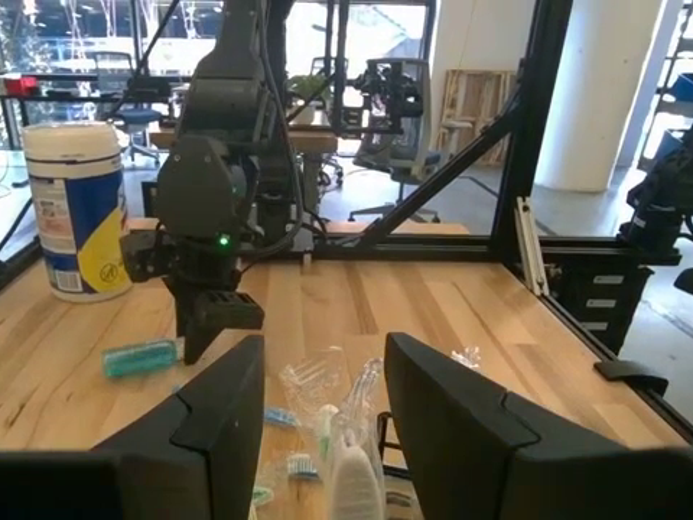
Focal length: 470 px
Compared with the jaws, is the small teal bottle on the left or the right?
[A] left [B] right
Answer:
A
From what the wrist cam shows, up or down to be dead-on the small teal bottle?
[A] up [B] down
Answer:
B
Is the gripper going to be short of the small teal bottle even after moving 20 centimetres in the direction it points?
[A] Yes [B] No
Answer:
A
